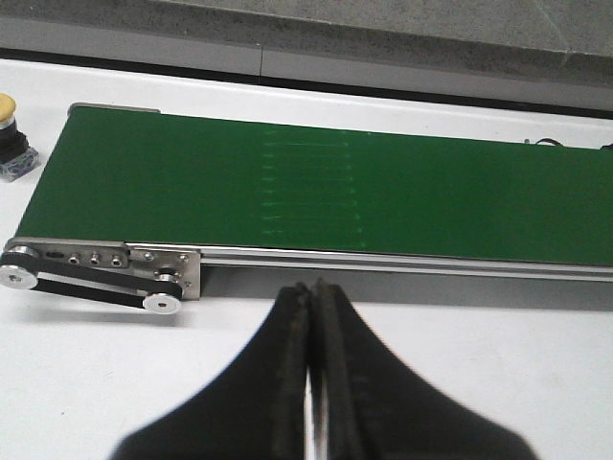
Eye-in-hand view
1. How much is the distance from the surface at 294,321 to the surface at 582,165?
Estimated: 467 millimetres.
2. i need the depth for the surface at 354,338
That's 90 millimetres.
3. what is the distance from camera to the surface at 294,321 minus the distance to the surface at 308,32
Roughly -453 millimetres.
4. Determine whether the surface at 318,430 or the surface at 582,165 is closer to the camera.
That would be the surface at 318,430.
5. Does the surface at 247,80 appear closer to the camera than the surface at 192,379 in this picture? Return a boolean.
false
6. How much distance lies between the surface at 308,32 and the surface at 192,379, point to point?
I'd say 399 millimetres.
